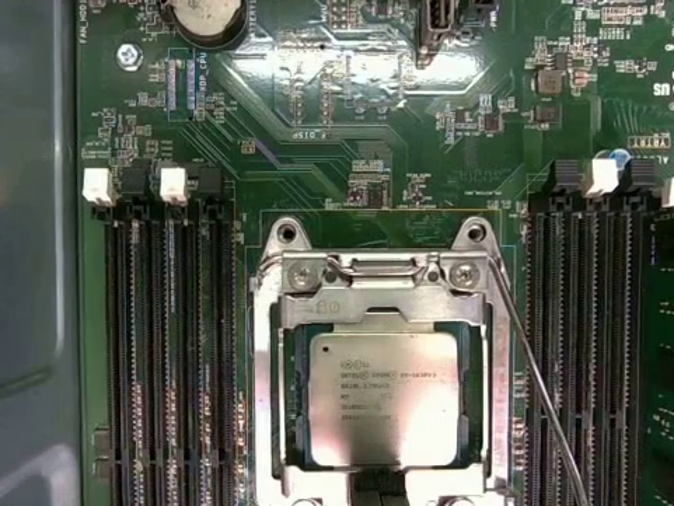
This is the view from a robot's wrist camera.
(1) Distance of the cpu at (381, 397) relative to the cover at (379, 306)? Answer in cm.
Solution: They're about 2.6 centimetres apart.
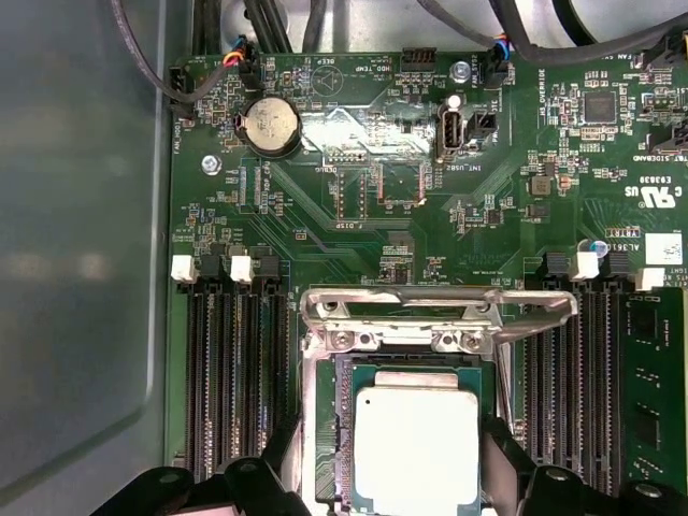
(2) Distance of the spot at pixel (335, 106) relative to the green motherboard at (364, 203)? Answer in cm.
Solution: They're about 3.9 centimetres apart.
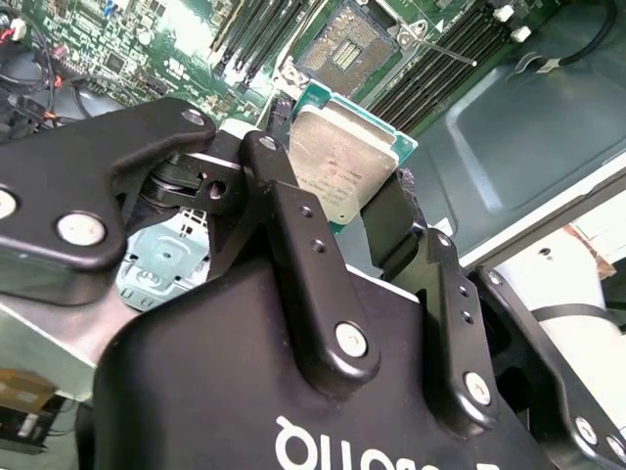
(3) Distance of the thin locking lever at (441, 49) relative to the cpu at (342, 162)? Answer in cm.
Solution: They're about 18.0 centimetres apart.
